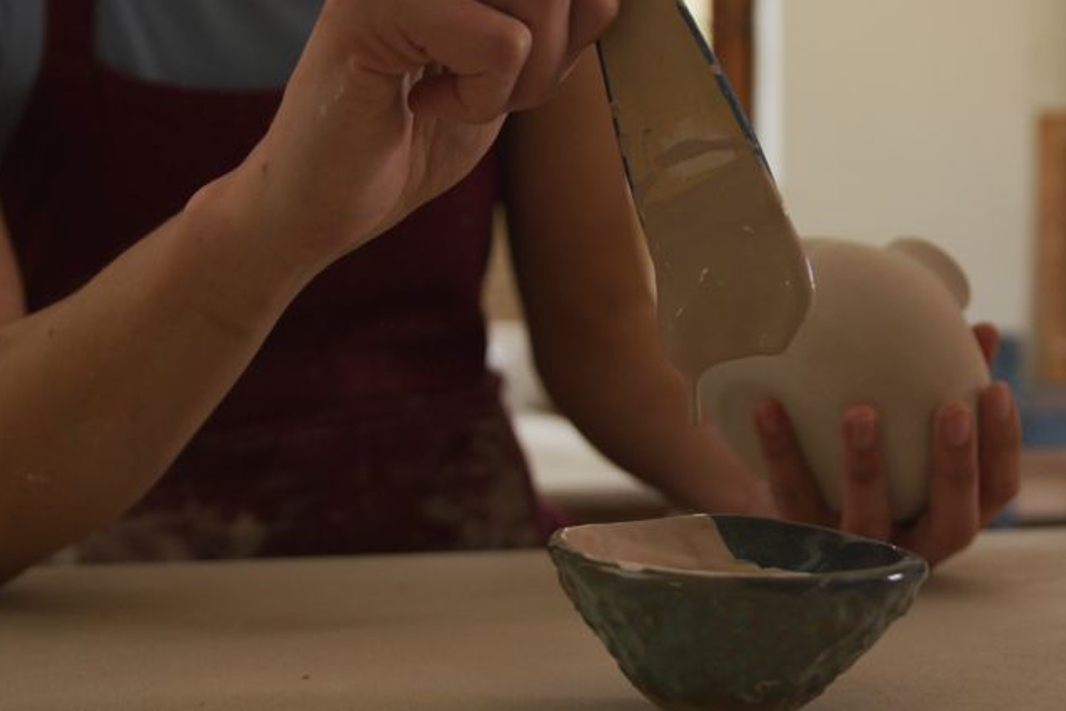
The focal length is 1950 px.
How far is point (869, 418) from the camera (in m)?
0.786
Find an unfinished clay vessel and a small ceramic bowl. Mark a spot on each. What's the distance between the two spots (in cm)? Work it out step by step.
Unfinished clay vessel: pixel (861, 361), depth ≈ 79.6 cm
Small ceramic bowl: pixel (734, 606), depth ≈ 60.6 cm
Offset across the image ≈ 9.3 cm
Depth offset = 79.6 - 60.6 = 19.0 cm
Straight-line distance = sqrt(offset across the image^2 + depth offset^2) = sqrt(9.3^2 + 19.0^2) = 21.2 cm
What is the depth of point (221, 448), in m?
0.981
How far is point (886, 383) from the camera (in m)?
0.796
